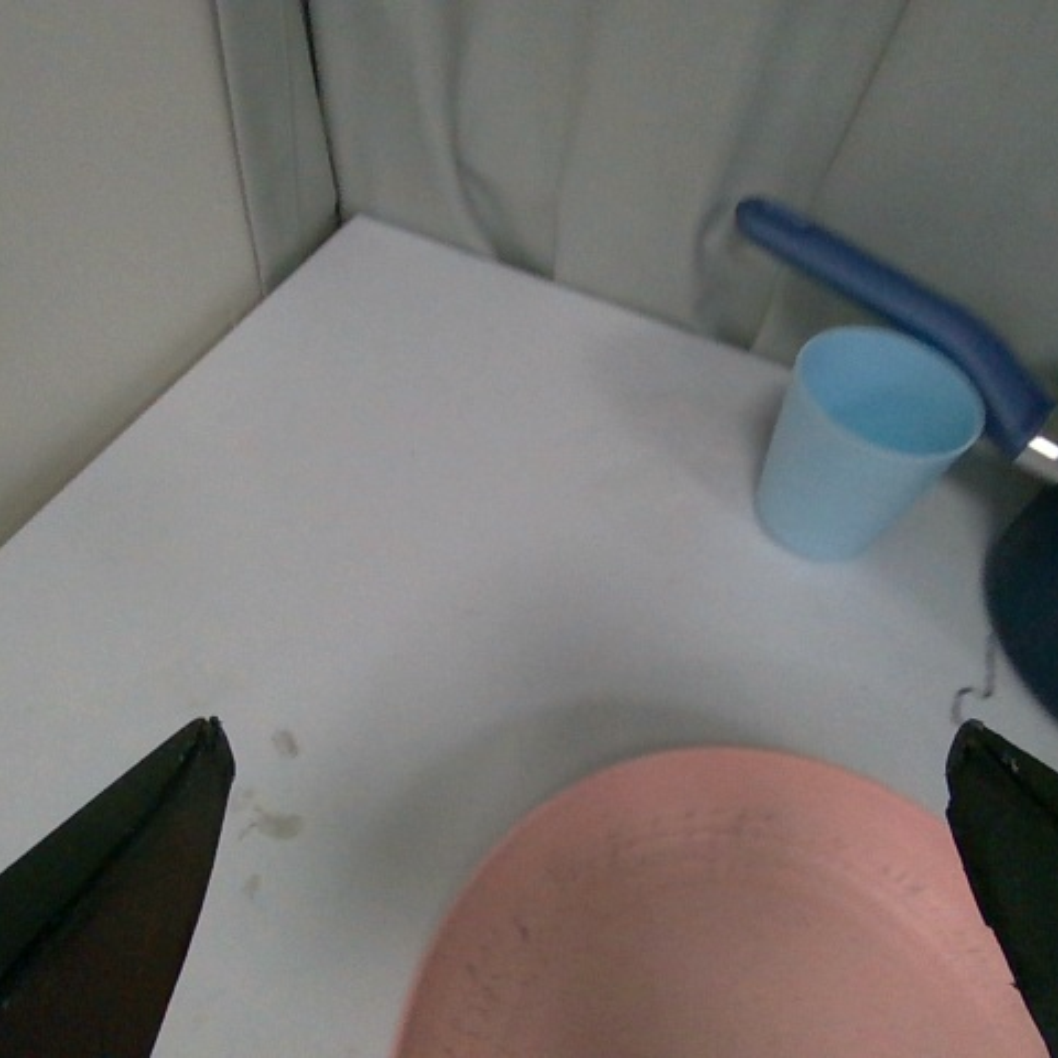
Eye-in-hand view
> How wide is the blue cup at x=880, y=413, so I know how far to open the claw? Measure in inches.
2.8
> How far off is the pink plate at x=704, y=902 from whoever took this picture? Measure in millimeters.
301
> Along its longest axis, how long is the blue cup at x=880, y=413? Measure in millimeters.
102
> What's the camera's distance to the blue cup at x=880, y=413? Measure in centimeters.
39.1
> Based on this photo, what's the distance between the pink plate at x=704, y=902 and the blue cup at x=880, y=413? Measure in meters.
0.226
